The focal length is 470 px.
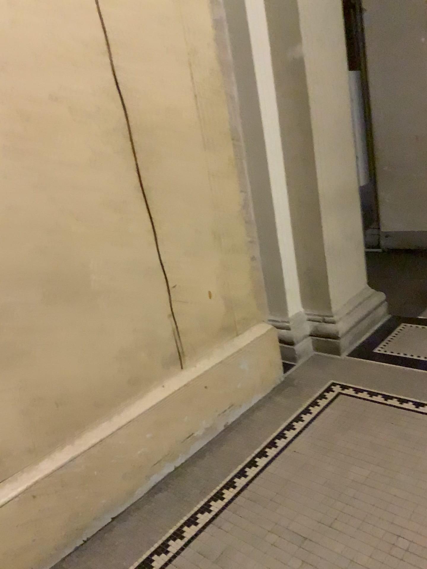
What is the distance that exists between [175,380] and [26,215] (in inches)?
40.4

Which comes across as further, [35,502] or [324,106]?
[324,106]

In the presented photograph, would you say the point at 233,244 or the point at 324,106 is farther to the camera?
the point at 324,106

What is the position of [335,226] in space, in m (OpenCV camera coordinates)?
(0.81, -0.34, 3.09)

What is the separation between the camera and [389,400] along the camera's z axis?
7.97ft

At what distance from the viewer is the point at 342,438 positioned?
221cm

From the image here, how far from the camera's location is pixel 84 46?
1.83 metres

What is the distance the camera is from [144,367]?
215cm

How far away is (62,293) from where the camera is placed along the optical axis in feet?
5.97

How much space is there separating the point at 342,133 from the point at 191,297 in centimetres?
161

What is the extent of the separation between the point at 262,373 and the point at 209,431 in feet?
1.59

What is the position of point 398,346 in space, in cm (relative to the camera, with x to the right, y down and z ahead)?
(118, 44, 301)

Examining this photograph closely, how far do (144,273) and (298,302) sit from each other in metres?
1.36

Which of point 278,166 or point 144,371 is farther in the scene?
point 278,166

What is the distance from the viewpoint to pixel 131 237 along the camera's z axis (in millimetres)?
2047

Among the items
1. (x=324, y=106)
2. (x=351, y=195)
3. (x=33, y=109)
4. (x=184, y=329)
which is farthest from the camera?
(x=351, y=195)

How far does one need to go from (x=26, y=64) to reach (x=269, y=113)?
155 cm

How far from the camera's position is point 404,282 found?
14.0 ft

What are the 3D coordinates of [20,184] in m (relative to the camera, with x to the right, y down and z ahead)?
(-0.68, -0.33, 1.67)

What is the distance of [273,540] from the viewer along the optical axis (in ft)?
5.65

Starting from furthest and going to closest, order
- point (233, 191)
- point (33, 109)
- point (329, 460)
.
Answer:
point (233, 191) > point (329, 460) > point (33, 109)

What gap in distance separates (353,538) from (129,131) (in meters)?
1.79

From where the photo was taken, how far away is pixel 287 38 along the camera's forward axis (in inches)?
107
